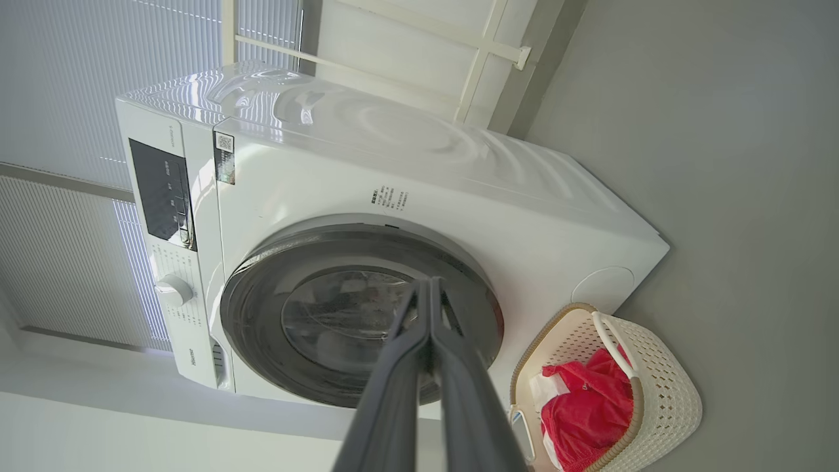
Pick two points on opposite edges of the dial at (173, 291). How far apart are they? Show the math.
Actual span ≈ 5.3 cm
Opposite edges: (163, 278), (183, 304)
Apparent span = √((183 - 163)² + (304 - 278)²) = 33 px
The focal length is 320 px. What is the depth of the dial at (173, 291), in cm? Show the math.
Depth = focal length × actual span / apparent span = 320 × 5.3 / 33 = 51.4 cm
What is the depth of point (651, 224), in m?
0.532
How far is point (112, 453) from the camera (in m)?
1.401
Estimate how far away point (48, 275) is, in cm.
157.7
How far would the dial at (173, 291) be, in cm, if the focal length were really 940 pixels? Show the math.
Depth = focal length × actual span / apparent span = 940 × 5.3 / 33 = 151.0 cm
